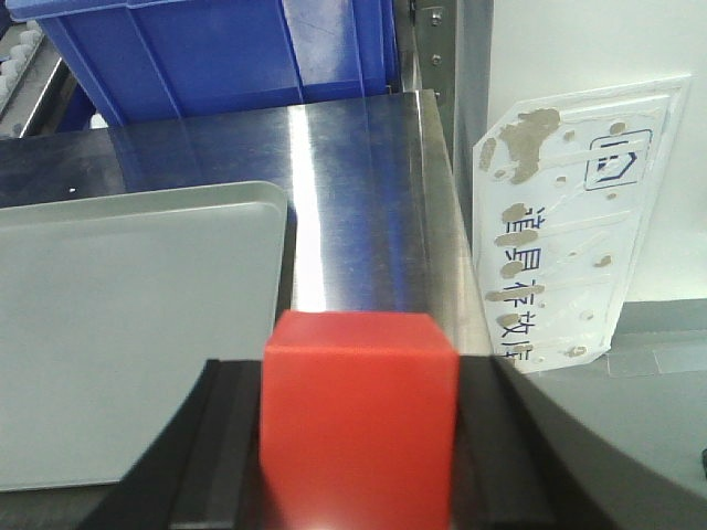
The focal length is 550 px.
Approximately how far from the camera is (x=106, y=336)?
1.210ft

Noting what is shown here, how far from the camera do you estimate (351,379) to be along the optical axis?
0.093m

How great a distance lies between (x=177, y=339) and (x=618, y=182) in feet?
2.455

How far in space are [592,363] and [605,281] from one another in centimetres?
26.3

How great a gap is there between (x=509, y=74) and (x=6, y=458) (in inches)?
27.44

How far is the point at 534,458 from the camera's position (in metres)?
0.086

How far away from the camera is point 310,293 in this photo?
1.232 feet

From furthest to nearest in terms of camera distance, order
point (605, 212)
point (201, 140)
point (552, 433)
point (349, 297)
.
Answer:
point (605, 212) > point (201, 140) > point (349, 297) > point (552, 433)

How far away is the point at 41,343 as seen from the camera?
1.216 ft

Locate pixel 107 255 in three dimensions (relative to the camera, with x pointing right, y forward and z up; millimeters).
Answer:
(-192, 425, -6)

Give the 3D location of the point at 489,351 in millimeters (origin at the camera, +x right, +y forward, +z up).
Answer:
(80, 325, -62)

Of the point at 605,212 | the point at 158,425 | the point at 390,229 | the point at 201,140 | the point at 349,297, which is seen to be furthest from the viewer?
the point at 605,212

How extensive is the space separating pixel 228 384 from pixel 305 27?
478mm

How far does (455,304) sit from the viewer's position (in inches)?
13.94

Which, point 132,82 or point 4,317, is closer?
point 4,317

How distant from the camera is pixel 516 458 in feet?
0.284

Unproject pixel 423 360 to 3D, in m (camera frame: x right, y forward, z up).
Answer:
(0.011, 0.092, -0.019)

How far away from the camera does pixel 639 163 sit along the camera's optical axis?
0.846m

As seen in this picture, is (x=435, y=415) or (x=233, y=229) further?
(x=233, y=229)

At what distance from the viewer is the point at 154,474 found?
0.259ft

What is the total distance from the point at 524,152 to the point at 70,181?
1.985ft

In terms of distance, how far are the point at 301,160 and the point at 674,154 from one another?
645mm

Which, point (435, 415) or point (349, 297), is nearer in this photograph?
point (435, 415)
